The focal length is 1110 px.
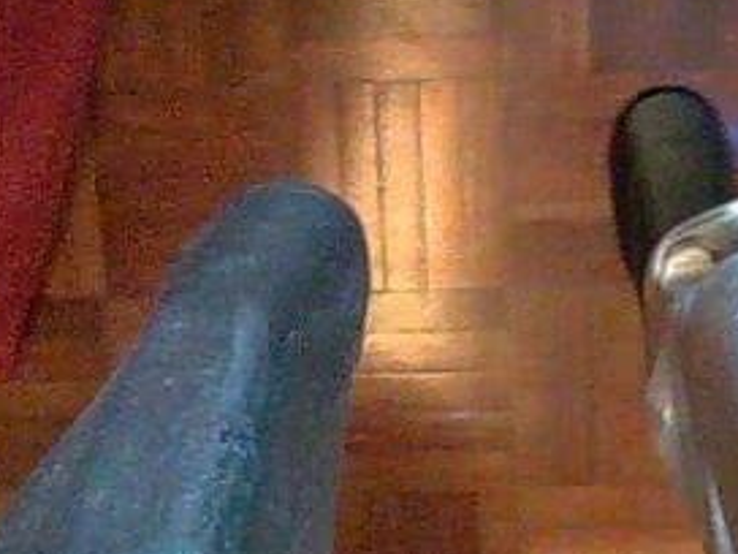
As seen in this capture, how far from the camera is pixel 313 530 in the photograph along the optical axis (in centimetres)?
8.1

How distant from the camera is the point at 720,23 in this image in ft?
2.003

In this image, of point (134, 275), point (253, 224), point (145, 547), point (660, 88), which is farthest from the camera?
point (134, 275)

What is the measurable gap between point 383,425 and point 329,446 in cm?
62.7

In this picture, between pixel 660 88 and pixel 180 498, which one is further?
pixel 660 88

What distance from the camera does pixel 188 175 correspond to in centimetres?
70.1

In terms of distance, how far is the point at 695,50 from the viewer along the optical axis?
0.617 metres

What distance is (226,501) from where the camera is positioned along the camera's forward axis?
6.4 cm

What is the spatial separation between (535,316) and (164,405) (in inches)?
24.20

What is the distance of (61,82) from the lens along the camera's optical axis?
0.625 m

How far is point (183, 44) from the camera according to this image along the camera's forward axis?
2.242 ft

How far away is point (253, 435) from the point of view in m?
0.068

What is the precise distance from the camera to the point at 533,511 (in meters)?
0.700

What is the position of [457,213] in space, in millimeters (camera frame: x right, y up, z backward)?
(54, 40, -669)

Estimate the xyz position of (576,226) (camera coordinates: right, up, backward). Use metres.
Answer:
(0.126, 0.030, -0.655)

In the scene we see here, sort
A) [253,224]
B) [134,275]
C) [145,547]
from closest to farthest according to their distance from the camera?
[145,547], [253,224], [134,275]

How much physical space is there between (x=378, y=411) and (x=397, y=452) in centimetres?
2.9

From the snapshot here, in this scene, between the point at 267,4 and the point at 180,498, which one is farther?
the point at 267,4

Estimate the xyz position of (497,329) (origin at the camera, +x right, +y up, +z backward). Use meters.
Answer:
(0.080, -0.033, -0.680)

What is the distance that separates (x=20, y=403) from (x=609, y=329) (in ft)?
1.268

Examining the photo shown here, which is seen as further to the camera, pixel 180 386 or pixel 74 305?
pixel 74 305

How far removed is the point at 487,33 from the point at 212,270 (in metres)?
0.583

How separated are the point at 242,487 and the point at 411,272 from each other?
62.0cm
